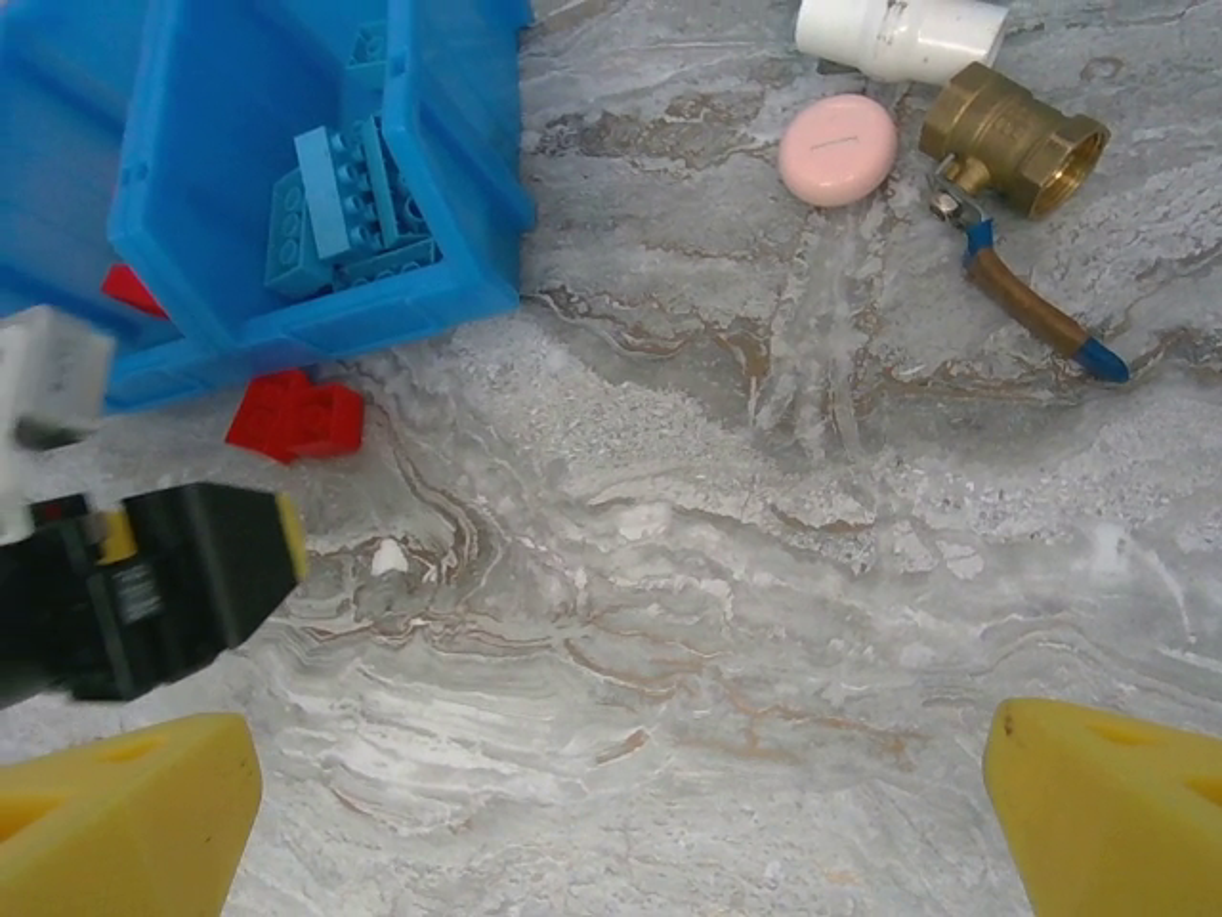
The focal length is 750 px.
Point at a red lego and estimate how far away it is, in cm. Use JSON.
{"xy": [291, 419], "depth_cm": 38.5}
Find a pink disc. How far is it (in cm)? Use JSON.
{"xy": [837, 148], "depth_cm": 31.1}
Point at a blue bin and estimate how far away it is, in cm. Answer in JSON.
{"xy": [235, 75], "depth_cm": 39.4}
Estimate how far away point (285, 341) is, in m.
0.362
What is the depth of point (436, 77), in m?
0.309
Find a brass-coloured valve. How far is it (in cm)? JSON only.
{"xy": [1007, 142], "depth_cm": 27.1}
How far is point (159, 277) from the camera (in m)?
0.333
